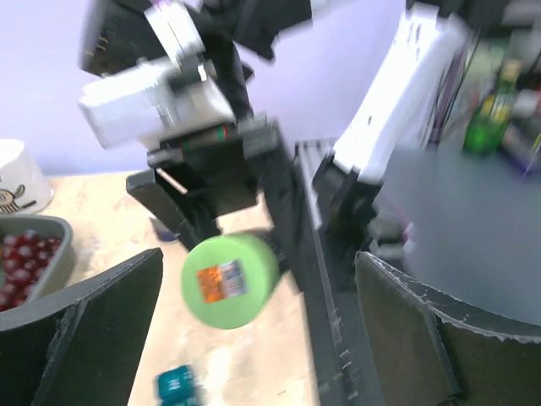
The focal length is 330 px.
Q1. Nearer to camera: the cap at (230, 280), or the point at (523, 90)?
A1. The cap at (230, 280)

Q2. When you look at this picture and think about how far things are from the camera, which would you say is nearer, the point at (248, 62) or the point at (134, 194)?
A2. The point at (134, 194)

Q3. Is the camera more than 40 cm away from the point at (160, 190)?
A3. No

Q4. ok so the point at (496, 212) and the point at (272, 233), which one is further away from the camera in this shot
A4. The point at (496, 212)

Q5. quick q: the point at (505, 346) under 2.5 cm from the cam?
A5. No

